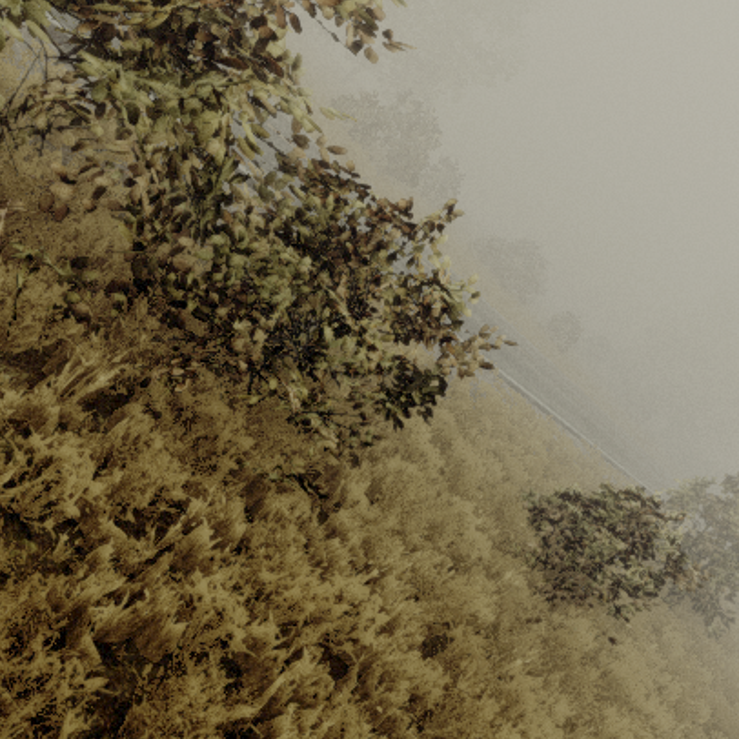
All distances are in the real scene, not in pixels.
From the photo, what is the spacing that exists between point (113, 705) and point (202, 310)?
2.38m

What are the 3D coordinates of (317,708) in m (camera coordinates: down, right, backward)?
(2.06, -0.31, -3.54)

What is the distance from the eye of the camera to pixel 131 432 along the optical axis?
143 inches

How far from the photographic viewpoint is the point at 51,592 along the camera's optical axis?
2.80 m

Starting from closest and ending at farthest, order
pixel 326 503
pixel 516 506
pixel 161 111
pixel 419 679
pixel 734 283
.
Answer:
pixel 161 111 < pixel 419 679 < pixel 326 503 < pixel 516 506 < pixel 734 283

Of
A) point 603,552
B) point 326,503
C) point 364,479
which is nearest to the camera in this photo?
point 326,503

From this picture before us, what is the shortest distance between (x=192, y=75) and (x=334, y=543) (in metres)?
3.53

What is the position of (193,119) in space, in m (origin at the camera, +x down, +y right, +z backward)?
(-1.33, -0.93, -3.15)

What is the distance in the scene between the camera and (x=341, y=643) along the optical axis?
4304 mm

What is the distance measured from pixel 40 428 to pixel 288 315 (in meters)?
1.92

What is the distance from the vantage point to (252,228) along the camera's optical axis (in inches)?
152

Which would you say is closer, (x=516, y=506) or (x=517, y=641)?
(x=517, y=641)

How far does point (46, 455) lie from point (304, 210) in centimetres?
235

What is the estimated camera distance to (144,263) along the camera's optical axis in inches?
168

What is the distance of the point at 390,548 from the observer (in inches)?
208

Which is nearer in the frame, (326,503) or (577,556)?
(326,503)

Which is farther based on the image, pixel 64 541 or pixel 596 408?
pixel 596 408

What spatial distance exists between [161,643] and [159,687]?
0.28 m

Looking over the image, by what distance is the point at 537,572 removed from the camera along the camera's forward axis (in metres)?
7.62

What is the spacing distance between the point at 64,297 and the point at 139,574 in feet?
7.06

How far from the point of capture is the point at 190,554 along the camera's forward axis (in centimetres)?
376

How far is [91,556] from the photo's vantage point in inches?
130
